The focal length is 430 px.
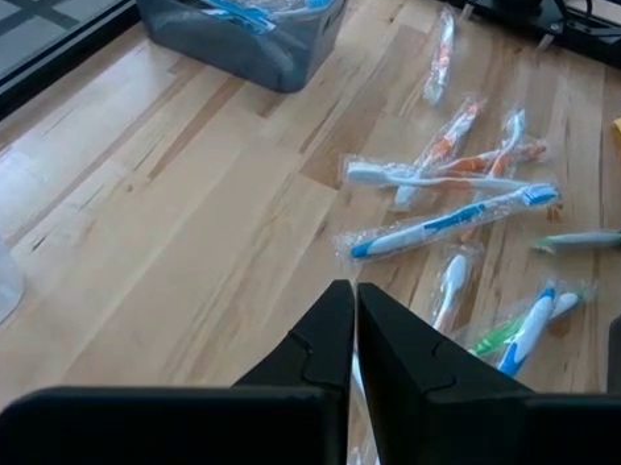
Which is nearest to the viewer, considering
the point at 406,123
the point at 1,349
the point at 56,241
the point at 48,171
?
the point at 1,349

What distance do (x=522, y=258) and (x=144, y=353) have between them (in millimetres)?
295

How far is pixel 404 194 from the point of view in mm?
354

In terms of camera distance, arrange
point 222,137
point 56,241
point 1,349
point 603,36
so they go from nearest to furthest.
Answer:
point 1,349
point 56,241
point 222,137
point 603,36

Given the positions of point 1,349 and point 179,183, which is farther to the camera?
point 179,183

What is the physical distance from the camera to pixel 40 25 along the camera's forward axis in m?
1.753

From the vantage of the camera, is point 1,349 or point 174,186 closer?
point 1,349

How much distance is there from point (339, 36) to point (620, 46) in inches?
14.02

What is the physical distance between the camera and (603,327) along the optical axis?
0.323 meters

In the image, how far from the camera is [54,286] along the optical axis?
283 millimetres

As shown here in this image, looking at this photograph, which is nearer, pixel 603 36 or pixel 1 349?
pixel 1 349

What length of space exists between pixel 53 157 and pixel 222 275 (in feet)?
0.564

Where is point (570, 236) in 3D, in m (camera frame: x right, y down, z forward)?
(0.225, 0.003, 0.365)

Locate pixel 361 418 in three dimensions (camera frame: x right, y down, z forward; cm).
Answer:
(3.1, 11.4, 26.0)

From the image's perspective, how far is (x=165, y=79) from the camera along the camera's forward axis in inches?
16.04

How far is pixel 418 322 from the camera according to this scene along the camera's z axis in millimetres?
82

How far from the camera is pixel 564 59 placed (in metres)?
0.529

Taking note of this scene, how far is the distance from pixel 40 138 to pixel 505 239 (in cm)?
39.3

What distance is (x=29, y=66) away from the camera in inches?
14.55

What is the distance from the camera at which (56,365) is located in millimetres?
256

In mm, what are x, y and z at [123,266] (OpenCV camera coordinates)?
(-130, 24, 297)

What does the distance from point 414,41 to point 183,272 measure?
39.0cm

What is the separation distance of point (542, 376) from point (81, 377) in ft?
0.991
